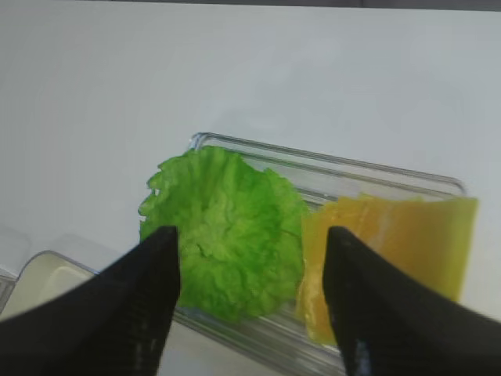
- Would the hand remain short of the cheese near (391, 243) following a 200 millimetres forward move along its axis? Return a boolean.
- False
- Lateral shift needed to align the end effector with the cheese near (391, 243) (millimetres)?
- 88 millimetres right.
- Which way, and how far, should the hand shift sideways to be centered on the lettuce near (227, 243) (millimetres)?
- 18 millimetres left.
- Quick check: fingertips to the lettuce near (227, 243), along the approach axis, how far (millimetres)?
- 142 millimetres.
